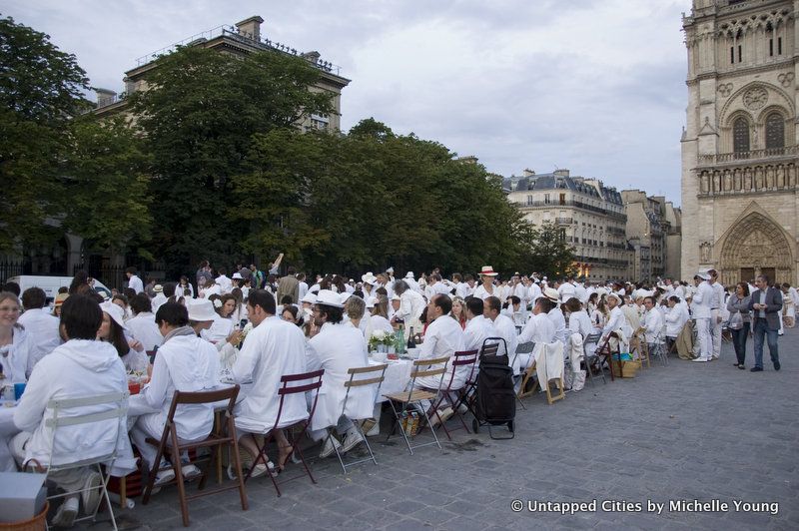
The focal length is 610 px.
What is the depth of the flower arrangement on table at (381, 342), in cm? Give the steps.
Opposite edges: (368, 341), (394, 341)
True size: about 36.8 cm
Apparent size = 394 - 368 = 26 px
Distance = focal length * true size / apparent size = 610 * 36.8 / 26 = 863.4 cm
